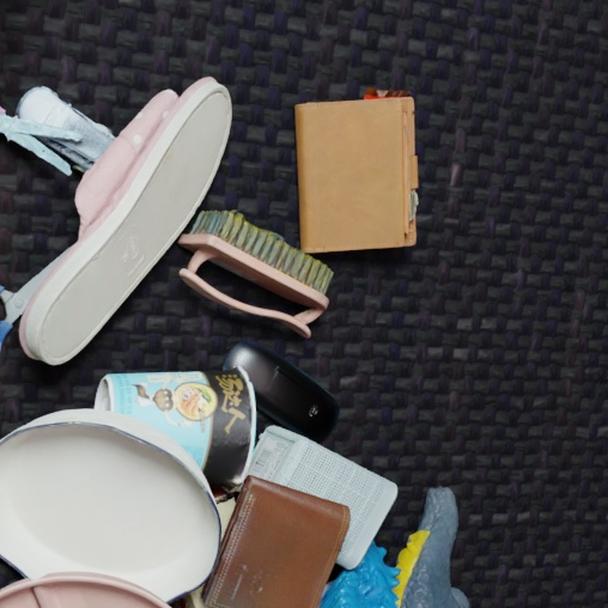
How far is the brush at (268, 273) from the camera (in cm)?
95.7
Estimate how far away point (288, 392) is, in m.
0.999
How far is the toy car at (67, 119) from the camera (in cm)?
88.3
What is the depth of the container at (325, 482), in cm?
100.6
